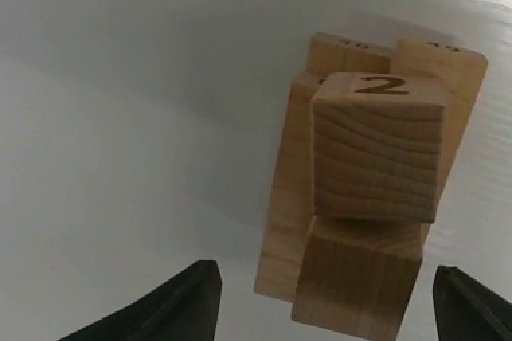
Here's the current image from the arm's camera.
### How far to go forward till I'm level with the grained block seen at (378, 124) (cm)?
0.9

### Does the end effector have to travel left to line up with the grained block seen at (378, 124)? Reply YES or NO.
NO

